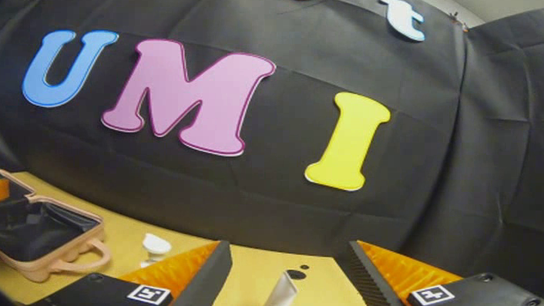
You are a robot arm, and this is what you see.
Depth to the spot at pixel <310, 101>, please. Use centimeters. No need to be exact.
57 cm
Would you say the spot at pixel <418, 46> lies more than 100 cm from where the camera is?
No
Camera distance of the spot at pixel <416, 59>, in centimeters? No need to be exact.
63 cm
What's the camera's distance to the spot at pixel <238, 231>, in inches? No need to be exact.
23 in
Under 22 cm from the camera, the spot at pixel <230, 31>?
No
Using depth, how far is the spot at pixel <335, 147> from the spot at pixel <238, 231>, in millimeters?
340 mm
